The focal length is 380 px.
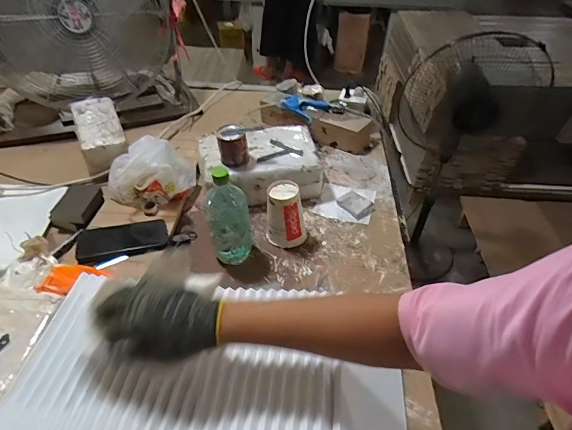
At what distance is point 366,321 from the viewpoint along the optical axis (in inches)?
16.98

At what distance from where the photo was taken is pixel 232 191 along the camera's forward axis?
27.21 inches

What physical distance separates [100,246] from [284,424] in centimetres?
52.8

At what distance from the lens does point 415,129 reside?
1.823 meters

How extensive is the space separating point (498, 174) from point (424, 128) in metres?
0.423

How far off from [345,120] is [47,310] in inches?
31.25

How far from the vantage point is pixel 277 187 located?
2.512 ft

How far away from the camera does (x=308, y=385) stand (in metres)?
0.492

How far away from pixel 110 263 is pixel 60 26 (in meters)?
0.663

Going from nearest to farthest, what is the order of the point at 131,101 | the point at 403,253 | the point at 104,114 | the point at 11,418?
the point at 11,418 < the point at 403,253 < the point at 104,114 < the point at 131,101

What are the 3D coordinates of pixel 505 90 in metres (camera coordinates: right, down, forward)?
(0.960, -0.546, 1.686)

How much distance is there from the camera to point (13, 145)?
102.4 cm

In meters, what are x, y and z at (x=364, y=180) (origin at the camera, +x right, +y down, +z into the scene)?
(0.194, -0.086, 0.958)

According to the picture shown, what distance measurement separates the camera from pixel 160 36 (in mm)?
1185

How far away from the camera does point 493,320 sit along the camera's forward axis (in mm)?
295

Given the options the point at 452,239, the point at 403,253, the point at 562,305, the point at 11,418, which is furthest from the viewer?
the point at 452,239

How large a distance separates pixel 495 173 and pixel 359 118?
120.2 cm

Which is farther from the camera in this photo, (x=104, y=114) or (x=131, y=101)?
(x=131, y=101)

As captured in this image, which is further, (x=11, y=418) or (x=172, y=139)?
(x=172, y=139)

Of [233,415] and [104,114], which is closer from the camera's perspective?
[233,415]

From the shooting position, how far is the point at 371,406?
0.513m

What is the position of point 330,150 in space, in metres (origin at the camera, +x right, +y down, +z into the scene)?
(0.124, -0.176, 1.061)

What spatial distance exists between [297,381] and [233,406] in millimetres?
86
